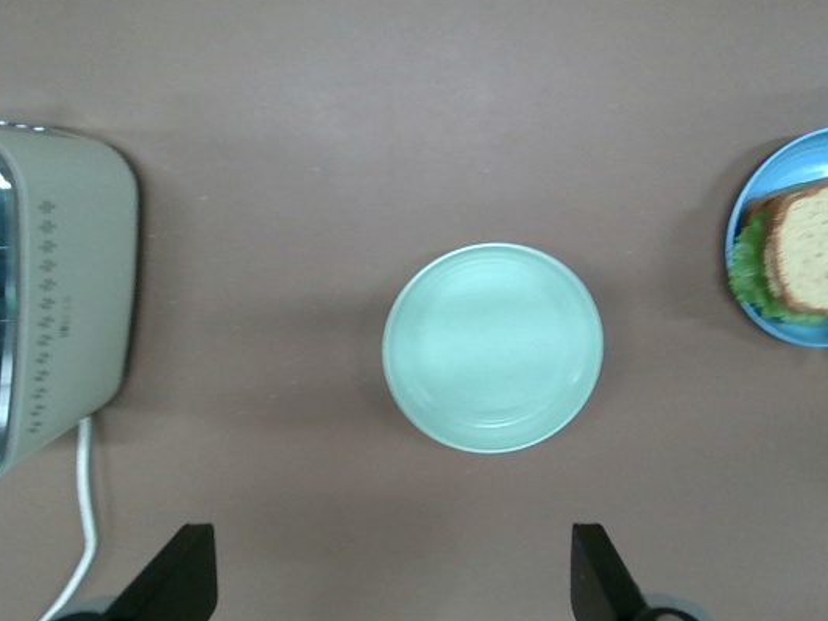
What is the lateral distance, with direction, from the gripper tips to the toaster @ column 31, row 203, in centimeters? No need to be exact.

left by 25 centimeters

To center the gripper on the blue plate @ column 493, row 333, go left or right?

right

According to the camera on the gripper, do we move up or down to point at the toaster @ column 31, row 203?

up

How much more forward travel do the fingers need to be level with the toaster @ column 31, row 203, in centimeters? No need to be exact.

about 23 centimeters

